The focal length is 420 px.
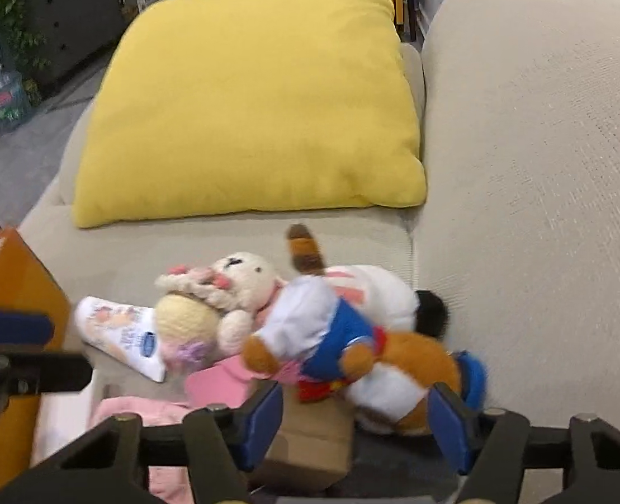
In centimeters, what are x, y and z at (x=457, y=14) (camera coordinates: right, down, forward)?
(16.6, -29.4, 41.8)

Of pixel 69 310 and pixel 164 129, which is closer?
pixel 69 310

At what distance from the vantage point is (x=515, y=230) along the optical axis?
23.7cm

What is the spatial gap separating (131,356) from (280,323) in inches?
7.88

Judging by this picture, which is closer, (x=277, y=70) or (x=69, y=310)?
(x=69, y=310)

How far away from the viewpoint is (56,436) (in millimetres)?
259

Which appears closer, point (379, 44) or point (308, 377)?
point (308, 377)

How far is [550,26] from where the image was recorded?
23.3 cm

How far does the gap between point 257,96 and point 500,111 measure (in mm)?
255

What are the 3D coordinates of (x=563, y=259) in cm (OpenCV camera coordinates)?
(13.1, 0.1, 18.6)

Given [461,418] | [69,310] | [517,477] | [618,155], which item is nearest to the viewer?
[517,477]

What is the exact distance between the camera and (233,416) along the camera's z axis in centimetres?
9.8

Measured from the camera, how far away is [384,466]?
0.675 ft

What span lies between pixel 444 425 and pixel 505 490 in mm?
48

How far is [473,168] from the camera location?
314mm

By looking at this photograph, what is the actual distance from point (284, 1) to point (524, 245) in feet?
1.489

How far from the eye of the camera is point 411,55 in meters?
0.515

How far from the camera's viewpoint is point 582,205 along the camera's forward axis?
17.6 cm

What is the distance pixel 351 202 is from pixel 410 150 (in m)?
0.083

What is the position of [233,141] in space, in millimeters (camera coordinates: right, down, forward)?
(-82, -116, 418)

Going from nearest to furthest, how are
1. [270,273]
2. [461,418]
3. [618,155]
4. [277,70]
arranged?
[461,418], [618,155], [270,273], [277,70]

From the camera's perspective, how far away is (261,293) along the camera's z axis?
313 mm

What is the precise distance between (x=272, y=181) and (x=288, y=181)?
1.6 cm
